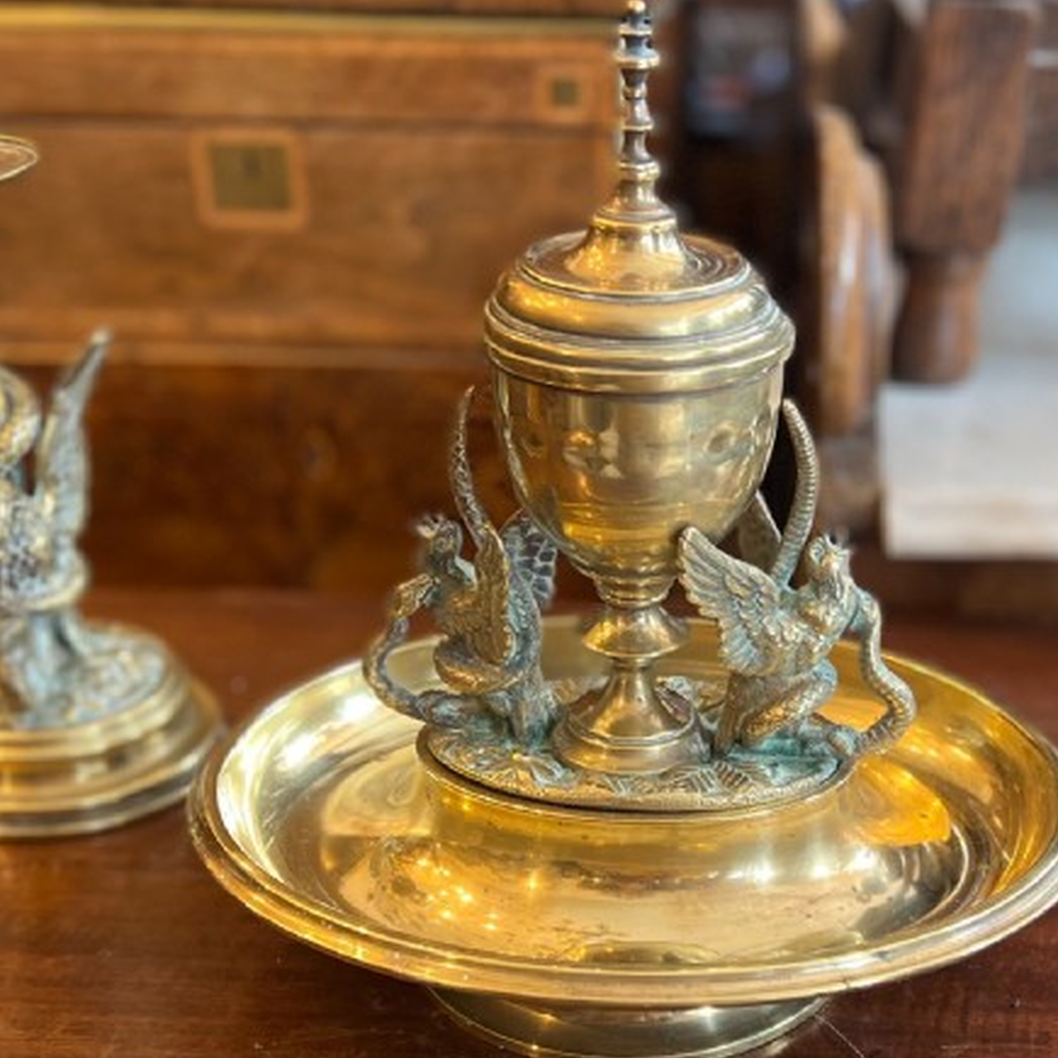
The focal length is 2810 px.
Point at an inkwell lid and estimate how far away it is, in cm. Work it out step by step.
Pixel: (633, 283)
Edge pixels: (628, 6), (638, 390)
Size in pixels = sqrt((638 - 628)^2 + (390 - 6)^2) = 384 px
Physical size: about 9.0 cm
Distance from the camera = focal length * physical size / size in pixels = 2810 * 9.0 / 384 = 65.9 cm
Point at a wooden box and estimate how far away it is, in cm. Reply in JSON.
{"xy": [278, 176], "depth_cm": 99.5}
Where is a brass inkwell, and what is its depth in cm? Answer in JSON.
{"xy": [636, 728], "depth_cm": 71.4}
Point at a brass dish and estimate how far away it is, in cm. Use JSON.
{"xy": [636, 881], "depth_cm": 69.2}
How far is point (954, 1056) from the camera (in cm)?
70.5
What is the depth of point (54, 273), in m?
1.017
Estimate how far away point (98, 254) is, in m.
1.012
